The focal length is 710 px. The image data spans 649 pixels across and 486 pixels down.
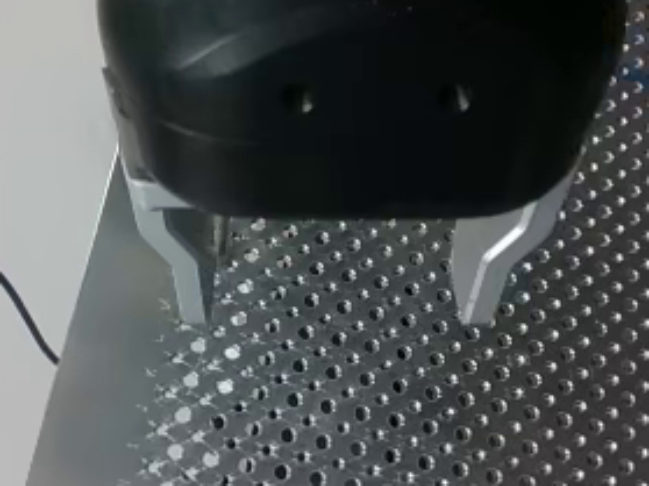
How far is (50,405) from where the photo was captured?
14.66 inches

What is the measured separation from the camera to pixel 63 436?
0.370 metres

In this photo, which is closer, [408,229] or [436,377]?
[436,377]

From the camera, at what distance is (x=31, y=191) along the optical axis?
414mm

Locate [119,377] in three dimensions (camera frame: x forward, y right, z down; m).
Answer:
(0.385, -0.114, 0.075)

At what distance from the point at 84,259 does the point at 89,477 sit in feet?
0.405

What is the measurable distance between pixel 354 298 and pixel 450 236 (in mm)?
77

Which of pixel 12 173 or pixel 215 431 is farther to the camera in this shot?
pixel 12 173

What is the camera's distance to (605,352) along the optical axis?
0.444 metres

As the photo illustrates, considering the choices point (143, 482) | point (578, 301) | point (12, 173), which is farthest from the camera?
point (578, 301)

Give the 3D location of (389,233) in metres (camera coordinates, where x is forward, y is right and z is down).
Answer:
(0.442, 0.040, -0.006)

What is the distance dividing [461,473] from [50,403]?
0.769 feet

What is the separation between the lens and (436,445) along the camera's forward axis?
407 mm

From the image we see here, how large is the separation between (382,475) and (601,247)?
20.6cm

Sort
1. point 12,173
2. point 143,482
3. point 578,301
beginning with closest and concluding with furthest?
1. point 143,482
2. point 12,173
3. point 578,301

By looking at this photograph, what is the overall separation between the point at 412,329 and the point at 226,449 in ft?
0.428

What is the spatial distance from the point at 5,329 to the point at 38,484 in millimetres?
89

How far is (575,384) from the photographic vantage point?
1.422 feet

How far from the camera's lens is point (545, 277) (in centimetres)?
45.3

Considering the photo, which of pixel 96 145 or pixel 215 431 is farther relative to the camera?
pixel 96 145

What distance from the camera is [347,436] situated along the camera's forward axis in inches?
15.72

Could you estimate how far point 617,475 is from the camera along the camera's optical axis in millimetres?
421

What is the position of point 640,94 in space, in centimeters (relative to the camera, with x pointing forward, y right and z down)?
(51.2, 21.9, -10.3)
